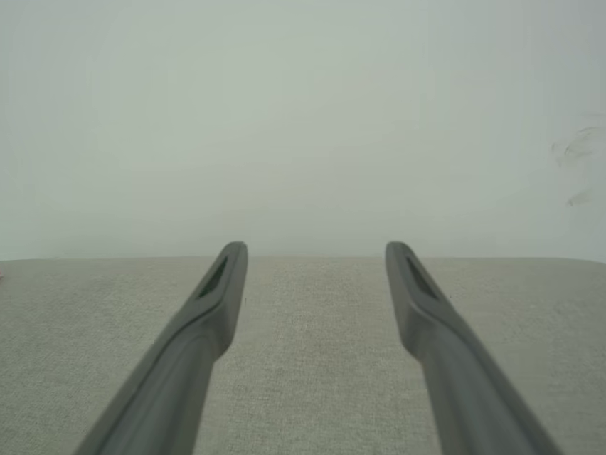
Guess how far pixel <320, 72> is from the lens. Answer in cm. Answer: It's 57.8 cm away.
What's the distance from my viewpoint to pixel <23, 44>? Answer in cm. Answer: Somewhere near 63.4 cm.
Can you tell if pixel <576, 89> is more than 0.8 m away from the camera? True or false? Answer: false
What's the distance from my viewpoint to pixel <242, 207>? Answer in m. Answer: It's about 0.689 m away.
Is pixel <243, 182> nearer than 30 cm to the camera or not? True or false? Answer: false
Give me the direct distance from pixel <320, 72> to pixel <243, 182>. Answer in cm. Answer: Just about 24.1 cm.
